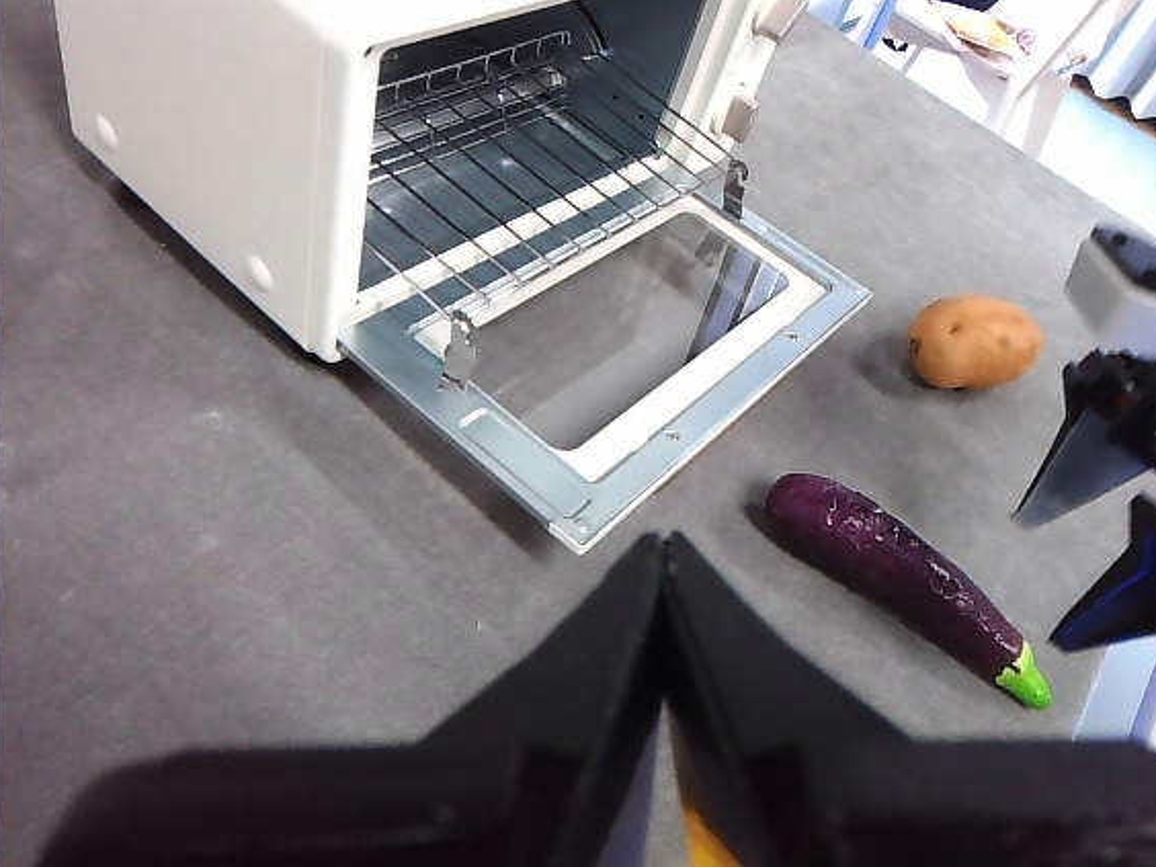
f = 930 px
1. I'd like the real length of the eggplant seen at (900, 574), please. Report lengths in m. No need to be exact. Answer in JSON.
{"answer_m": 0.16}
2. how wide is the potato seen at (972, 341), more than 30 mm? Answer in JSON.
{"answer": true}
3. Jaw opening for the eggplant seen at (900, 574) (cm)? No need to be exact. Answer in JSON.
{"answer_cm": 4}
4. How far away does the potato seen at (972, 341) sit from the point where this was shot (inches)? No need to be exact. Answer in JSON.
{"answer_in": 23}
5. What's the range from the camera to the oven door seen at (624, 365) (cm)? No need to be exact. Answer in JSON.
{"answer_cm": 55}
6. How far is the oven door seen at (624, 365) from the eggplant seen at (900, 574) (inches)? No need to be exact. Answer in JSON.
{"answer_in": 8}
